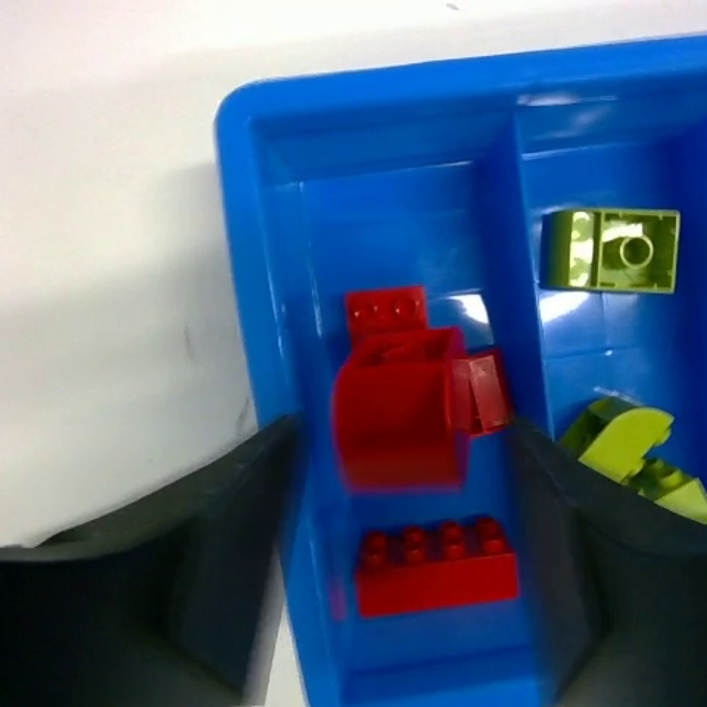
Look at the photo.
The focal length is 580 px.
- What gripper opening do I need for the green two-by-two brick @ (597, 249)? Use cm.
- Approximately 3.1 cm.
